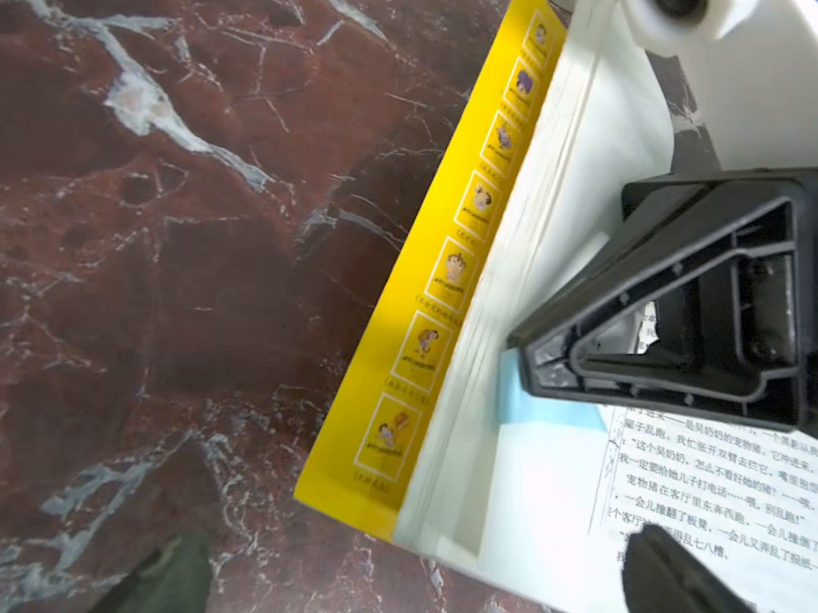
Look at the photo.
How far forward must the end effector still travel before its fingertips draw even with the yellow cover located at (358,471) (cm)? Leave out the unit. 3.9
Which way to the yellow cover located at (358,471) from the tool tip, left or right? left
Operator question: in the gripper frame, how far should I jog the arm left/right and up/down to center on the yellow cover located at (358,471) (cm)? 1.7 left, 2.4 down
